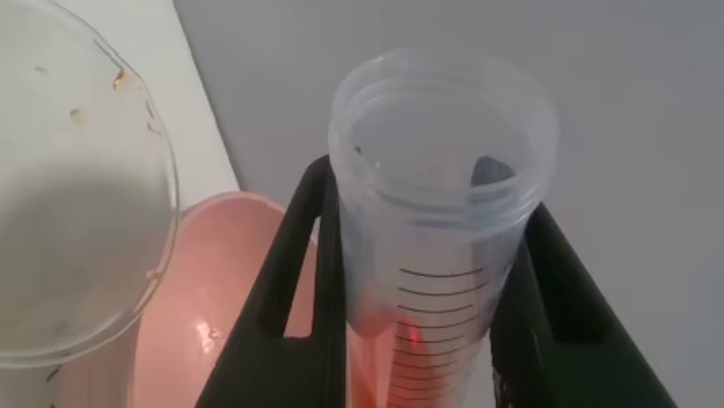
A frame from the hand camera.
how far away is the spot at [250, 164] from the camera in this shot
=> 34.3 centimetres.
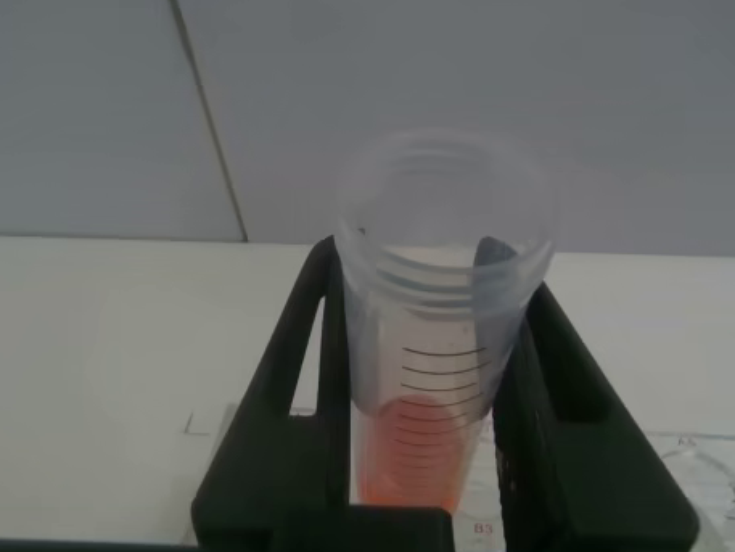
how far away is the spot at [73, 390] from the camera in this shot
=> 31.0 centimetres.
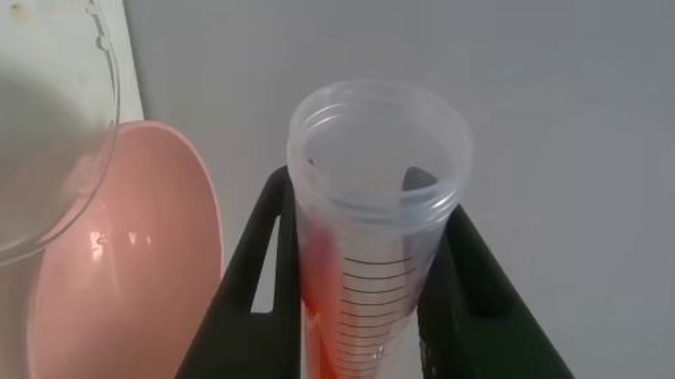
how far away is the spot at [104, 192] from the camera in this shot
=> 22.1 centimetres.
